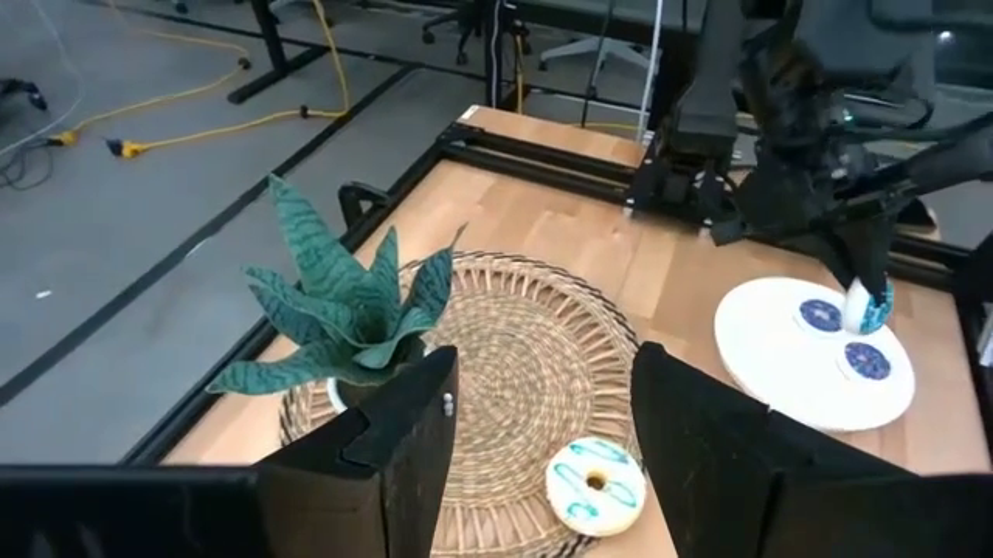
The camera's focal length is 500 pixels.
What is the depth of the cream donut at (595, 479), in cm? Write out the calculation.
Physical span ≈ 8.1 cm
Edges: (559, 451), (632, 523)
Apparent span = sqrt((632 - 559)^2 + (523 - 451)^2) = 103 px
Depth = focal length * physical span / apparent span = 500 * 8.1 / 103 = 39.3 cm
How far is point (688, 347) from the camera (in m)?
0.557
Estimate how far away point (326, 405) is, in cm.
50.8
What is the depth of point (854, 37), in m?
0.277
